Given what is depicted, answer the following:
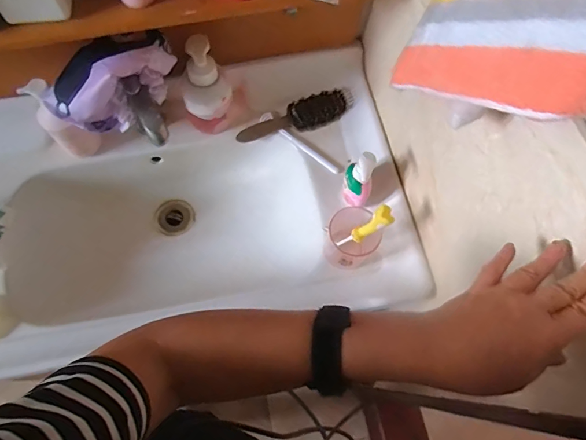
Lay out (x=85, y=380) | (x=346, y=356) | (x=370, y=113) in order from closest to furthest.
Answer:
(x=85, y=380) < (x=346, y=356) < (x=370, y=113)

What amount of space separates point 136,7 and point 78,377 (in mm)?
433

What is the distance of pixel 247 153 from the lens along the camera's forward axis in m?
0.784

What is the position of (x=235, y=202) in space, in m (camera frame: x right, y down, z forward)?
(-0.113, -0.035, 0.811)

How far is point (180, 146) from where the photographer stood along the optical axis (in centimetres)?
76.9

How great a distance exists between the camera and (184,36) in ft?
2.002

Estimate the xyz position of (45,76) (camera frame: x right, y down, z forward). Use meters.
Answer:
(-0.351, -0.204, 0.567)

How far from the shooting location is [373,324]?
0.317m

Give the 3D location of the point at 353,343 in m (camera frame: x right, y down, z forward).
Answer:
(0.044, 0.091, 0.313)

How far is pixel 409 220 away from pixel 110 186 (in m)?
0.542

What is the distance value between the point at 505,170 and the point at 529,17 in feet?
0.677

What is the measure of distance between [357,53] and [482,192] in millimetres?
385

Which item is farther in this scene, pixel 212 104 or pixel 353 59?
pixel 353 59

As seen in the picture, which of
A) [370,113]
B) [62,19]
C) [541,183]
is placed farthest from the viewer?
[370,113]

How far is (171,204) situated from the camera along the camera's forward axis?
83.2 cm

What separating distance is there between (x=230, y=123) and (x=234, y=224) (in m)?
0.191

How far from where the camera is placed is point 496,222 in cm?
49.8

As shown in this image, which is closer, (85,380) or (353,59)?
(85,380)

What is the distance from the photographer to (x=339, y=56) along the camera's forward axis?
76.6 cm

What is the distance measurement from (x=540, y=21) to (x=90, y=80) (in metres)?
0.485

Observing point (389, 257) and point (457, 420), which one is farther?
point (457, 420)

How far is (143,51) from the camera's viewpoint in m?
0.536

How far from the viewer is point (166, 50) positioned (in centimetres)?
59.2
